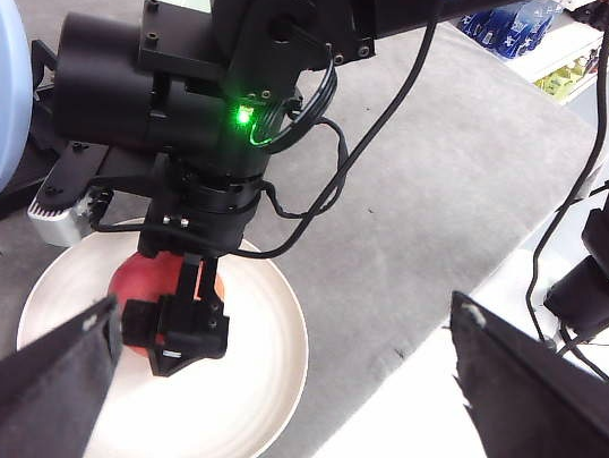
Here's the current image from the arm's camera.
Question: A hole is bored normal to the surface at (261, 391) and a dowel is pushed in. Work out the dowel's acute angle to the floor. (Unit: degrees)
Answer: 71°

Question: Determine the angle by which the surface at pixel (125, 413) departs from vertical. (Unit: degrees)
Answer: 88°

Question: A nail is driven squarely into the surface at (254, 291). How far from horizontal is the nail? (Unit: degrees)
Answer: 64°

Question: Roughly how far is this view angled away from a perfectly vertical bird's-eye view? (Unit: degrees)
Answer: 43°

